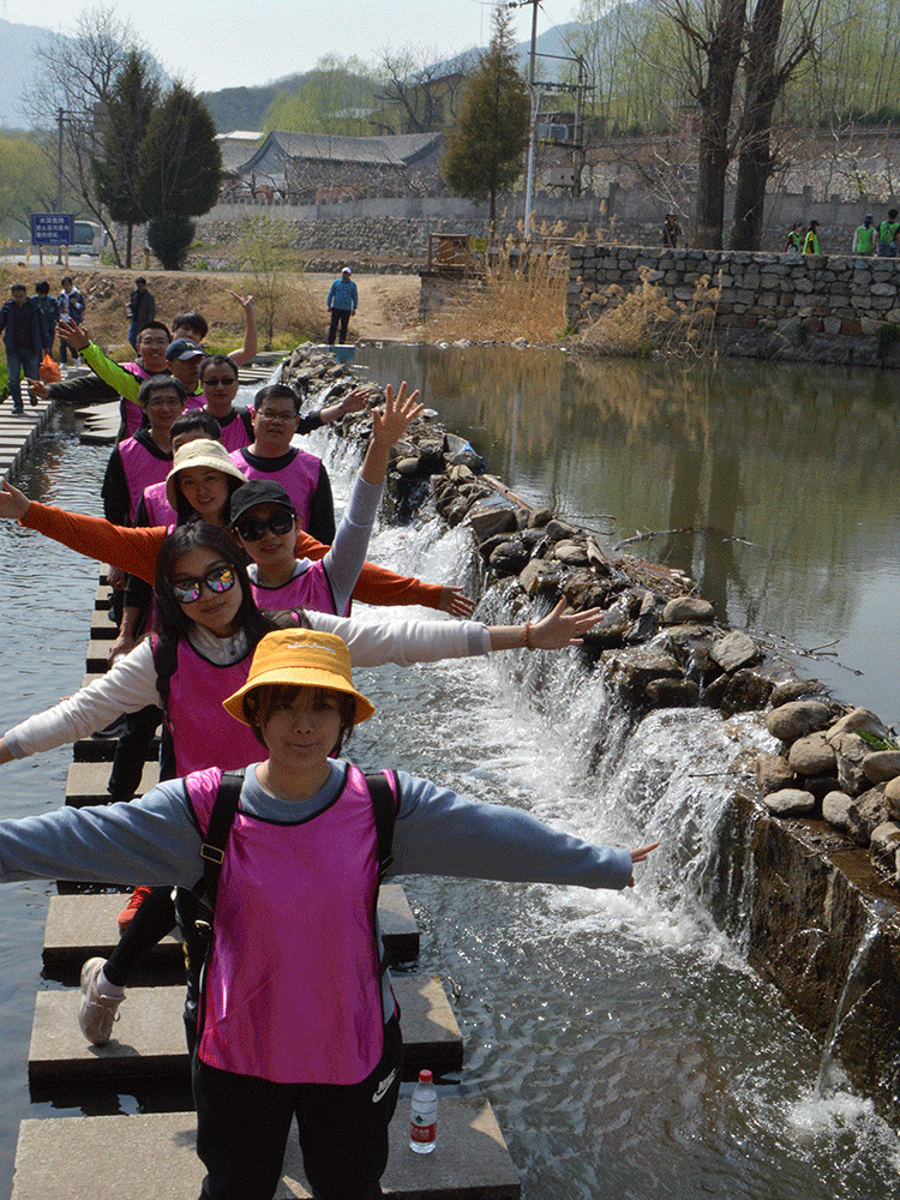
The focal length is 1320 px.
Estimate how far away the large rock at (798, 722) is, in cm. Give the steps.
Opposite edges: (769, 733), (829, 707)
Real size ≈ 28.2 cm
Size in pixels = √((829 - 769)² + (733 - 707)²) = 65 px
Distance = focal length · real size / size in pixels = 1320 · 28.2 / 65 = 572.7 cm
